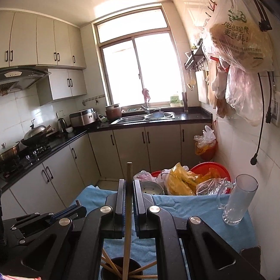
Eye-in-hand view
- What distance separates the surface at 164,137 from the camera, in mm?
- About 1361 millimetres
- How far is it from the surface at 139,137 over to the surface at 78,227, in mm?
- About 1374 millimetres
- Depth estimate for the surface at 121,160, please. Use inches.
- About 63 inches
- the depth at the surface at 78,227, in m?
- About 0.06 metres
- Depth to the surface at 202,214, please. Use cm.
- About 36 centimetres
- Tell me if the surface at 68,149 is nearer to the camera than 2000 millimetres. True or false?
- True
